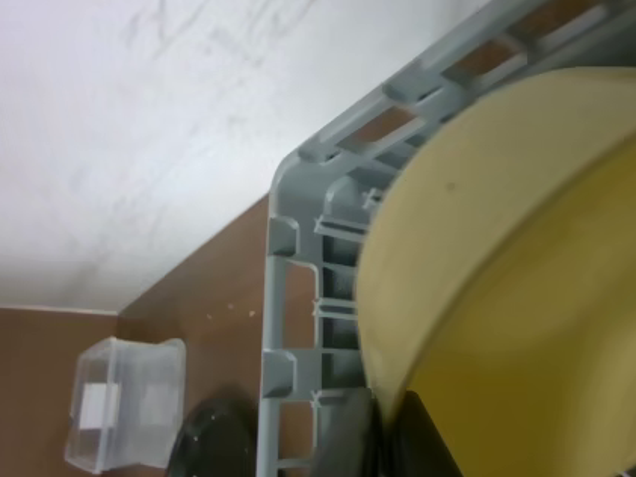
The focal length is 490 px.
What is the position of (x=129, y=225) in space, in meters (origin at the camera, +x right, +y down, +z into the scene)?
(-0.265, -0.019, 0.733)

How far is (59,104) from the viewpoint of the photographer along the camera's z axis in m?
0.45

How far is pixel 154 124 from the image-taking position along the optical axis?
1.593 ft

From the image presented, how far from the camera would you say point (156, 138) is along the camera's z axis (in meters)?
0.51

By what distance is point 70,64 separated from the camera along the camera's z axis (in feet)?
1.32

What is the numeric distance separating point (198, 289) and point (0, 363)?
0.64 m

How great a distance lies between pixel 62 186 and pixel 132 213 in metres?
0.10

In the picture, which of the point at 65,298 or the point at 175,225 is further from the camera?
the point at 65,298

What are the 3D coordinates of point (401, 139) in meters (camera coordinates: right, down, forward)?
(0.053, -0.062, 0.303)

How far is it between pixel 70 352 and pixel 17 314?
140 mm

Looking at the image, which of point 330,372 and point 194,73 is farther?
point 194,73

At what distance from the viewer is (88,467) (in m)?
0.84

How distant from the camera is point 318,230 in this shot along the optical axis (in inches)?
14.82

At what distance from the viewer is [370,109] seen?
0.28 m

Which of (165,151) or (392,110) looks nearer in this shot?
(392,110)

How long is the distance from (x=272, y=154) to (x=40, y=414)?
96.1 cm

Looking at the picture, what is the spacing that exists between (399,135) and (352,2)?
10.7cm

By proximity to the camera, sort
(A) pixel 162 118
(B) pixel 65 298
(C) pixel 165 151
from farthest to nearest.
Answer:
(B) pixel 65 298 > (C) pixel 165 151 > (A) pixel 162 118

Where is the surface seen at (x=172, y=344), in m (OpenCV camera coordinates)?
(-0.230, 0.172, 0.827)

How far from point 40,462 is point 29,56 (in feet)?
3.40

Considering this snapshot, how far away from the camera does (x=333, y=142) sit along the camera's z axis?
315 mm

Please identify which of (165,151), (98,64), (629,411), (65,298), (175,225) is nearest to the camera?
(629,411)

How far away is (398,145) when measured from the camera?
31.0 cm
